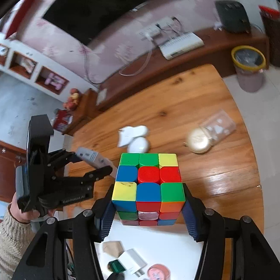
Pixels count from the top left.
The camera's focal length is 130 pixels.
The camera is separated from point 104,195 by 35 centimeters.
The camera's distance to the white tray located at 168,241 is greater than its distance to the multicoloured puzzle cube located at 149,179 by 10 centimeters.
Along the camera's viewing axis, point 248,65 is 56 centimeters out.
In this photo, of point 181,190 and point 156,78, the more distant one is point 156,78.
